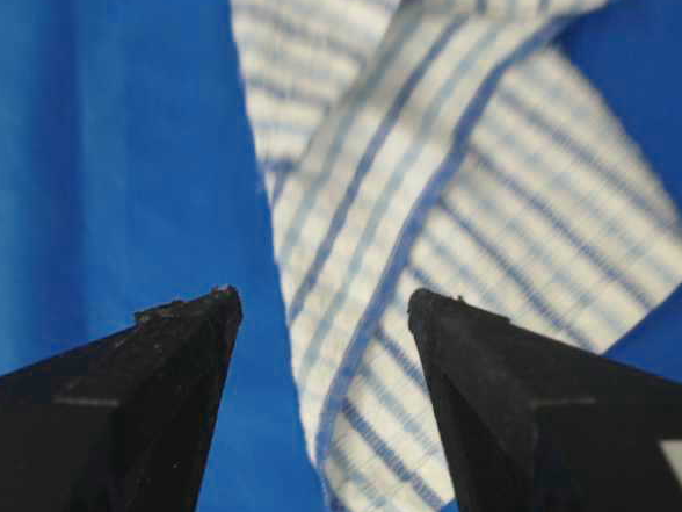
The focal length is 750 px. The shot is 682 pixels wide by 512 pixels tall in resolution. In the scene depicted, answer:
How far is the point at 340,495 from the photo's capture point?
0.885 ft

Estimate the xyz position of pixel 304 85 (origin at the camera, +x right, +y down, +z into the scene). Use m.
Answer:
(-0.015, -0.069, 0.305)

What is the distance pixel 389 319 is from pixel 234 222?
7.1 centimetres

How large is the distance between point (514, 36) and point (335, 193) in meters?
0.098

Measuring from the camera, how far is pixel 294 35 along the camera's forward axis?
30.8 centimetres

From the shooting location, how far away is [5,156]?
0.298m

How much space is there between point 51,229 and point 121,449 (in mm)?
224

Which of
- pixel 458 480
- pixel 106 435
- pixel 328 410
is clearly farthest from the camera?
pixel 328 410

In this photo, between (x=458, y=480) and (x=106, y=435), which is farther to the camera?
(x=458, y=480)

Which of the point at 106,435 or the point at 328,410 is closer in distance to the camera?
the point at 106,435

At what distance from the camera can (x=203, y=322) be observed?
127mm

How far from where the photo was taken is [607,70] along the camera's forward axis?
1.038 feet

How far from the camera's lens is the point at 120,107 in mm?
305

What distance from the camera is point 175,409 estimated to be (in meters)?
0.111

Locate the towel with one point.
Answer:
[376, 427]

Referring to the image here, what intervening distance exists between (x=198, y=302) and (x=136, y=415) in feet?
0.158

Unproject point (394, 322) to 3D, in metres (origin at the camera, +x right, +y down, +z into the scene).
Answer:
(0.020, 0.025, 0.287)

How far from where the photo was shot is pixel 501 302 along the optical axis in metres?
0.283
